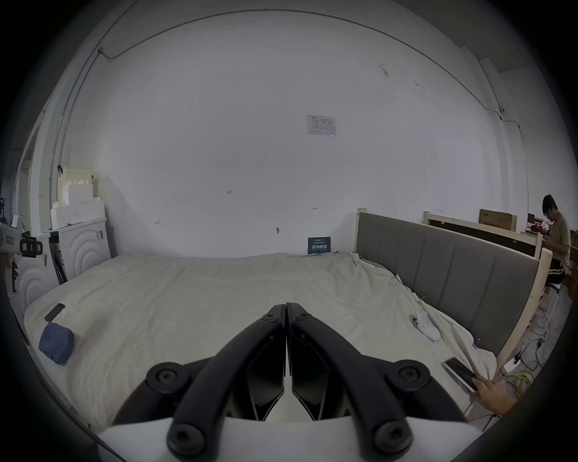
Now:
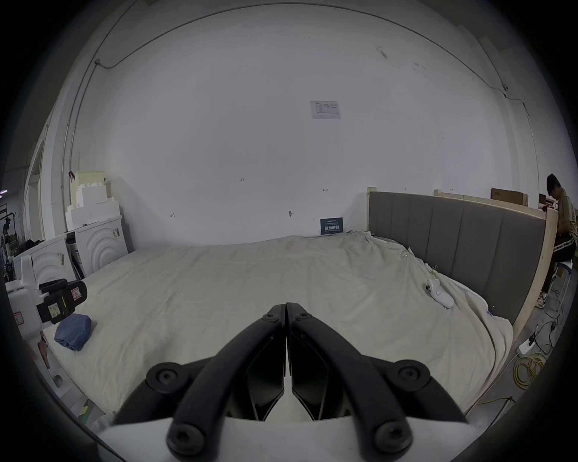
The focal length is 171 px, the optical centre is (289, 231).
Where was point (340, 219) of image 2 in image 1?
[328, 239]
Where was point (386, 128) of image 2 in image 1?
[380, 148]
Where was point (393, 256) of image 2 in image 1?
[381, 282]
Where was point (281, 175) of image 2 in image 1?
[270, 191]
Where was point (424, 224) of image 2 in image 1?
[414, 253]
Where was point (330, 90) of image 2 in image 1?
[328, 106]
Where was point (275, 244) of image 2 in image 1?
[261, 262]
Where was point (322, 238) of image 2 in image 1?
[309, 257]
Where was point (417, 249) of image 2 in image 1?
[405, 276]
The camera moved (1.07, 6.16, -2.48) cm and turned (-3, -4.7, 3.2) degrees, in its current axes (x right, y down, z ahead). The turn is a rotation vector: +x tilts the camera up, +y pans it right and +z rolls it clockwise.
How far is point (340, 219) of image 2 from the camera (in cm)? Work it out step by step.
Same point in image 1: (328, 239)
Lens distortion: small
With the camera's turn undone = (328, 239) rotated by (3, 4.7, -3.2) degrees = (343, 227)
Disparity in y = 227 − 219 = 8 px, too small to triangulate
Depth by eye ≈ 127.7 cm
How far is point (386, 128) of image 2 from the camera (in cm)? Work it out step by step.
Same point in image 1: (380, 148)
Lens distortion: too large to triangulate
Depth by eye ≈ 110.5 cm
